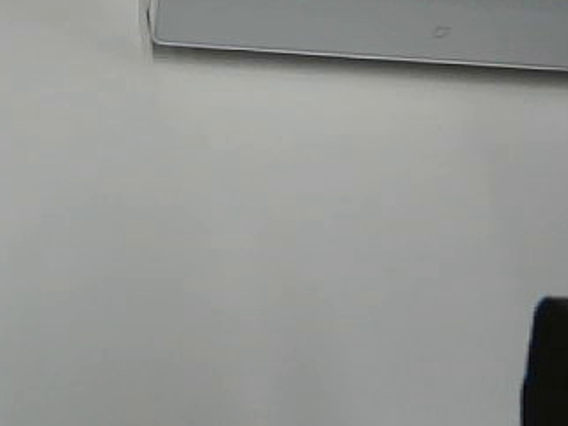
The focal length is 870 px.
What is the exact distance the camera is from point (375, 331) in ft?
1.38

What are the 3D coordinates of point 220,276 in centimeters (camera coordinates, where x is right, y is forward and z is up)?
(-3.1, 42.6, -3.0)

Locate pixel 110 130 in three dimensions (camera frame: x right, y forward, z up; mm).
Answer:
(-95, 473, 45)

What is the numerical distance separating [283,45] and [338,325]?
18.0 cm

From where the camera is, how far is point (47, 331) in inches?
15.35

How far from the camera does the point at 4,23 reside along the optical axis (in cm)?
51.2

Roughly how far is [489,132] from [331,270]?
0.15m

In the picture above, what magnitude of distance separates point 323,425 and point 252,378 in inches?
1.40

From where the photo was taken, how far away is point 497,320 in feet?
1.45

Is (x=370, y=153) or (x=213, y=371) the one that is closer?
(x=213, y=371)

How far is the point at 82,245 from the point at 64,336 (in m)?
0.05

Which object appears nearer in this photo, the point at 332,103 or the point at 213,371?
the point at 213,371

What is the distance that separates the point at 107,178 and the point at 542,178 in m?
0.24

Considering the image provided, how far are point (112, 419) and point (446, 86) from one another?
293mm

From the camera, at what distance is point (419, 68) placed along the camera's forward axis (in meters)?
0.55

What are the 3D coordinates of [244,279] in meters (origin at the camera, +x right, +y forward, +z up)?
(-0.019, 0.428, -0.032)

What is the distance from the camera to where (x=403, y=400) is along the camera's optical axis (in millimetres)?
401

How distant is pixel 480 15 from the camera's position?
514mm

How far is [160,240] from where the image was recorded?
1.420 ft

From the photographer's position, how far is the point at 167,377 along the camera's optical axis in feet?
1.27
